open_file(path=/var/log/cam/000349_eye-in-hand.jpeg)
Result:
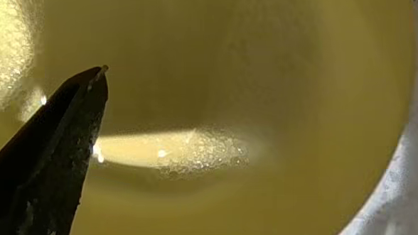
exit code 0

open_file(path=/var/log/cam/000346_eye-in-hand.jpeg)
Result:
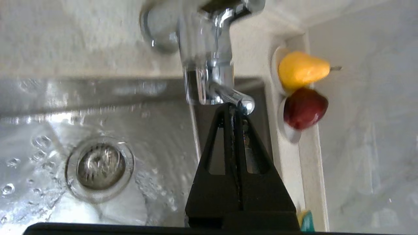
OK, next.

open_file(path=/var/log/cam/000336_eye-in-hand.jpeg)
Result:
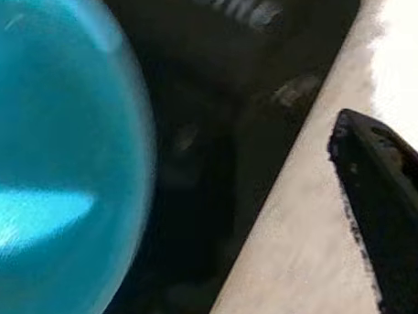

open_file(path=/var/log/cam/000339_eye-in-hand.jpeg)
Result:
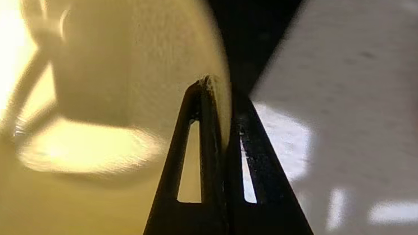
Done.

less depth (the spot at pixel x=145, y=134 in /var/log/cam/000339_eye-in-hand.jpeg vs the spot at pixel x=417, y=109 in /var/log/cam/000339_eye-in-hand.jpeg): the spot at pixel x=145, y=134 in /var/log/cam/000339_eye-in-hand.jpeg
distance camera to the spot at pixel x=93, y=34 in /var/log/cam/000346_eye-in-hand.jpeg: 18.7 centimetres
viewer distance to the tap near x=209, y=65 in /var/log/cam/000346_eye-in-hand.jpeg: 19.7 centimetres
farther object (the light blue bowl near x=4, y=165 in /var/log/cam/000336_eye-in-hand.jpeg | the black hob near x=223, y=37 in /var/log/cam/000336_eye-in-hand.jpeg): the black hob
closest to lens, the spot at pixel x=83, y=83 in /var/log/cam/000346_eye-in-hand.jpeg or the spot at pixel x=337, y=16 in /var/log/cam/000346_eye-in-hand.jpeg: the spot at pixel x=83, y=83 in /var/log/cam/000346_eye-in-hand.jpeg
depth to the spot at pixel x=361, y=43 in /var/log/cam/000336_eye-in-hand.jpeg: 21.9 centimetres
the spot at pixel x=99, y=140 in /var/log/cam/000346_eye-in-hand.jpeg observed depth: 39.5 centimetres
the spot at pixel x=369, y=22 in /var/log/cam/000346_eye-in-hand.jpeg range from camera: 42.6 centimetres
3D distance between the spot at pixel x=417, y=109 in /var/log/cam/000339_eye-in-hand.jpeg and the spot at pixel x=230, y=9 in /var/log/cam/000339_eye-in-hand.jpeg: 12.5 centimetres
